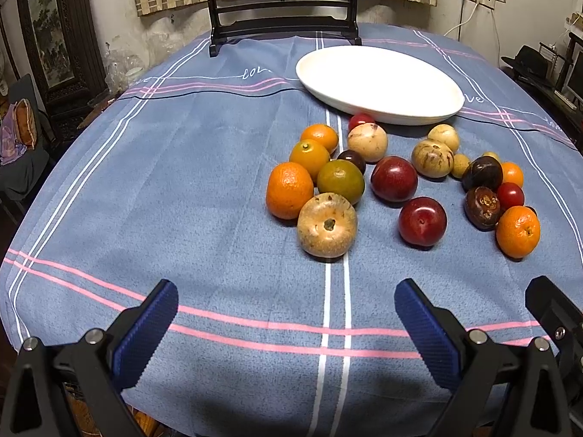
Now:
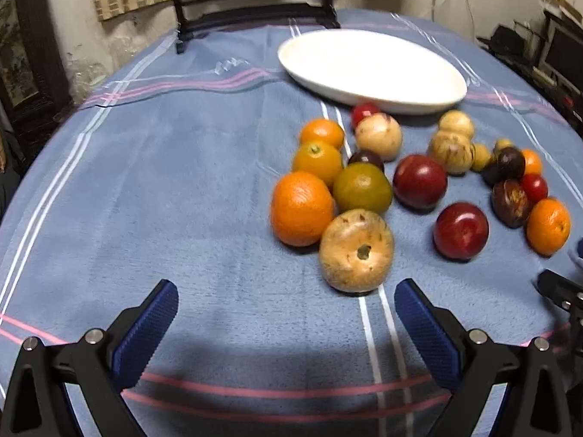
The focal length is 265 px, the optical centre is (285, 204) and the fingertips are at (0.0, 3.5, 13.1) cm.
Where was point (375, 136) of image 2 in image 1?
[361, 141]
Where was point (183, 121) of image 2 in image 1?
[209, 118]
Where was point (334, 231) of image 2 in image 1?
[308, 206]
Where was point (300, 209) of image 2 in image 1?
[284, 188]
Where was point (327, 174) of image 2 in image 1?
[314, 167]
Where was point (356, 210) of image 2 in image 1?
[328, 193]
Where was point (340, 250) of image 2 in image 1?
[311, 220]
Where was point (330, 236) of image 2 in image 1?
[304, 209]
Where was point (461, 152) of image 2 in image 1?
[438, 158]
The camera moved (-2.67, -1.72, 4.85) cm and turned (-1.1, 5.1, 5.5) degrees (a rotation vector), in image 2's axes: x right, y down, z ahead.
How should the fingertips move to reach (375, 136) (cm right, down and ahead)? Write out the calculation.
In image 1: (361, 141)
Lens distortion: small
Without the rotation = (361, 141) rotated by (1.1, -5.1, -5.5) degrees = (330, 131)
Disparity in x = 330 - 375 = -45 px
Pixels from centre = 330 - 285 = 45 px
Depth = (focal length * move right - pixels from centre * move ahead) / disparity = (265 * (-2.67) - 45 * 4.85) / (-45) = (-707.55 - 218.25) / (-45) = -925.8 / (-45) = 20.6 cm
Right of the camera ~ 7.4 cm
Down from the camera ~ -5.6 cm
From the fingertips = (right, down, depth) - fingertips = (7.4, -5.6, 20.6) - (0.0, 3.5, 13.1) = (7.4, -9.1, 7.5) cm
Would closing now pinch that exact spot? no
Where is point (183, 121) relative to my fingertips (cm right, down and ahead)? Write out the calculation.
In image 1: (209, 118)
Lens distortion: too large to triangulate
Depth ~ 26.7 cm
Right of the camera ~ -11.3 cm
Down from the camera ~ -9.1 cm
From the fingertips = (right, down, depth) - fingertips = (-11.3, -9.1, 26.7) - (0.0, 3.5, 13.1) = (-11.3, -12.6, 13.6) cm
Would closing now pinch that exact spot? no
